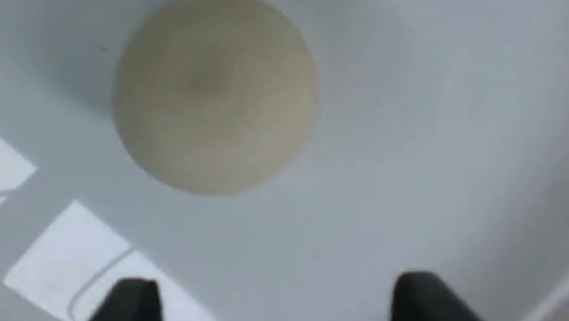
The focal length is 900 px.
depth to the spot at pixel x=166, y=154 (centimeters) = 22.6
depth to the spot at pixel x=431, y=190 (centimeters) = 26.2
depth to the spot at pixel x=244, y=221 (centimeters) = 27.3
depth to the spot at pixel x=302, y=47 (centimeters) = 23.4
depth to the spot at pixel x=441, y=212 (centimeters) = 26.3
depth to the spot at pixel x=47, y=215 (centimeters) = 28.2
